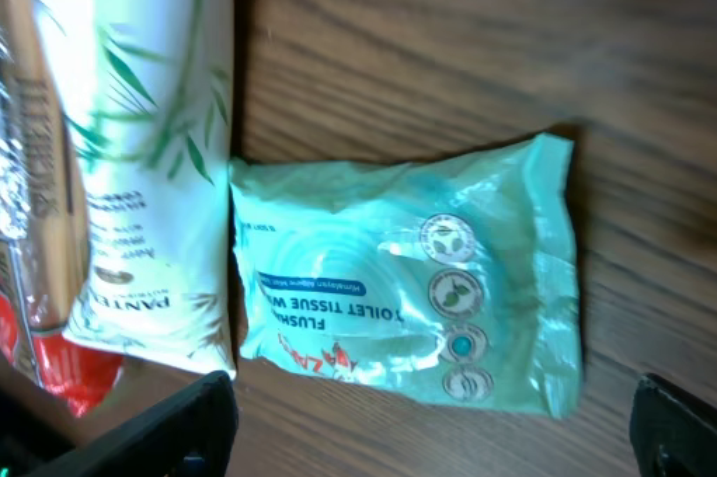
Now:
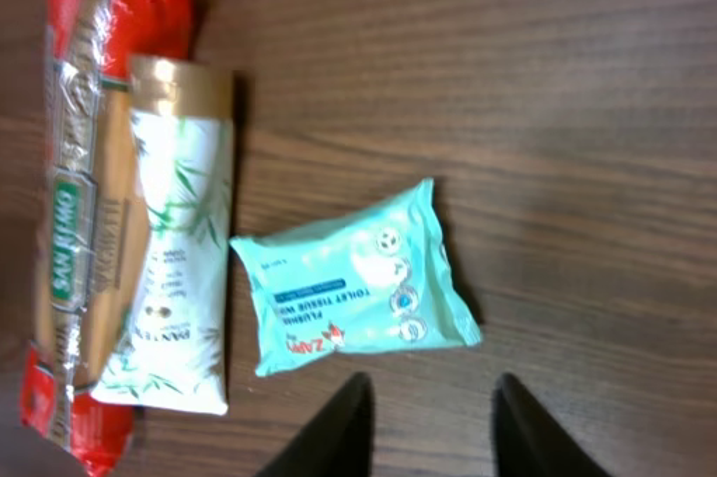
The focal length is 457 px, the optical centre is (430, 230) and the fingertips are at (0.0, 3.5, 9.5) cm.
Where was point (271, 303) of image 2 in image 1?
[257, 281]
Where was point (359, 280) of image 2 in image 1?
[387, 294]
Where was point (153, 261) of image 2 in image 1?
[90, 207]
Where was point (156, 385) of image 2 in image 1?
[138, 344]
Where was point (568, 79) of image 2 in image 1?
out of view
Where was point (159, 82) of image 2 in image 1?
out of view
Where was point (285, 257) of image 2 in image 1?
[274, 223]
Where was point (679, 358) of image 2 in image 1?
out of view
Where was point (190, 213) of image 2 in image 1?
[143, 132]
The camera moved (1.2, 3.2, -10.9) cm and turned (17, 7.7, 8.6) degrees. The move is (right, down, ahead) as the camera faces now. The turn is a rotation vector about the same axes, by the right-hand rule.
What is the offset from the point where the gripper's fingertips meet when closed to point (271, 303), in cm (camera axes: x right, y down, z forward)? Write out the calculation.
Match in image 1: (257, 281)
Lens distortion: small
Without the rotation = (257, 281) rotated by (-17, -7.7, -8.6) degrees = (184, 472)
Parallax in y = 472 − 303 = 169 px
Pixels from centre = 472 − 230 = 242 px
Depth = (focal length × move down − pixels from centre × move ahead) / parallax = (457 × 3.2 − 242 × (-10.9)) / 169 = (1462.4 − (-2637.8)) / 169 = 4100.2 / 169 = 24.3 cm
Right of the camera = (x − centre x) × depth / focal length = (271 − 430) × 24.3 / 457 = -8.5 cm
Down from the camera = (y − centre y) × depth / focal length = (303 − 230) × 24.3 / 457 = 3.9 cm
Offset = (right, down, depth) − fingertips = (-8.5, 3.9, 24.3) − (0.0, 3.5, 9.5) = (-8.5, 0.4, 14.8) cm
Between the fingers? no
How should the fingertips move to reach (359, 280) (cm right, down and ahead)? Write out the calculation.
Match in image 1: (387, 294)
Lens distortion: small
Without the rotation = (387, 294) rotated by (-17, -7.7, -8.6) degrees = (339, 457)
Parallax in y = 457 − 280 = 177 px
Pixels from centre = 457 − 230 = 227 px
Depth = (focal length × move down − pixels from centre × move ahead) / parallax = (457 × 3.2 − 227 × (-10.9)) / 177 = (1462.4 − (-2474.3)) / 177 = 3936.7 / 177 = 22.2 cm
Right of the camera = (x − centre x) × depth / focal length = (359 − 430) × 22.2 / 457 = -3.4 cm
Down from the camera = (y − centre y) × depth / focal length = (280 − 230) × 22.2 / 457 = 2.4 cm
Offset = (right, down, depth) − fingertips = (-3.4, 2.4, 22.2) − (0.0, 3.5, 9.5) = (-3.4, -1.1, 12.7) cm
Between the fingers? no
